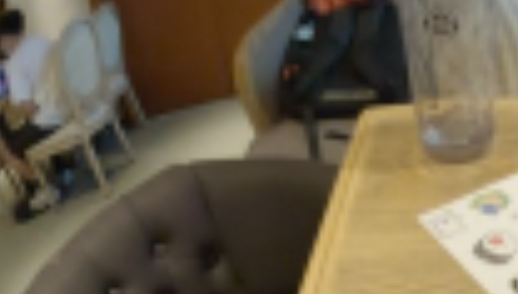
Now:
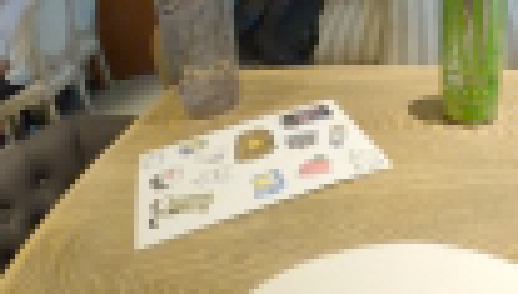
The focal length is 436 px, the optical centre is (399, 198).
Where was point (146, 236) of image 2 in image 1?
out of view
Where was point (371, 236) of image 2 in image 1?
out of view
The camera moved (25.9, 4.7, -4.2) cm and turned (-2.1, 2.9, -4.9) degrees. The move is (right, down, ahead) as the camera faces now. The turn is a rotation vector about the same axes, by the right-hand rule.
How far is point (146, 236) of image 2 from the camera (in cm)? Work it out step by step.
In image 1: out of view, so can't triangulate
Depth ≈ 29.1 cm
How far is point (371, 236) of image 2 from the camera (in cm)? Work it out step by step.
In image 1: out of view, so can't triangulate
Depth ≈ 28.9 cm
